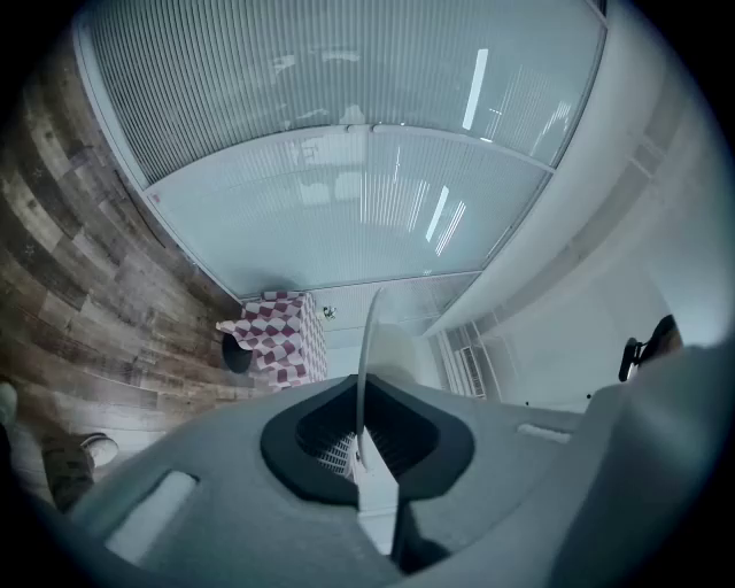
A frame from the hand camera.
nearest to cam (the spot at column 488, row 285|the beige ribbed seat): no beige ribbed seat in this image
depth reading for the spot at column 334, row 213 (m): 0.86
camera depth of the spot at column 474, row 315 (m): 2.76
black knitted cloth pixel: not found
